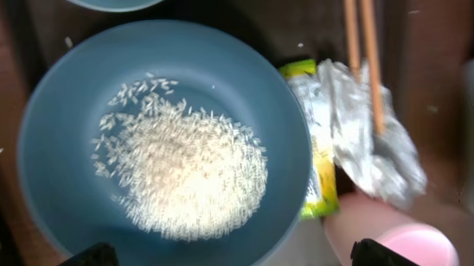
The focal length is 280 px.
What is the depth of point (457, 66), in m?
0.250
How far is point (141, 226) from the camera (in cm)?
24.3
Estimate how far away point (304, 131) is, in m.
0.198
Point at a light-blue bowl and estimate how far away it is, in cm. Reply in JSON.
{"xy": [232, 83], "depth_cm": 22.4}
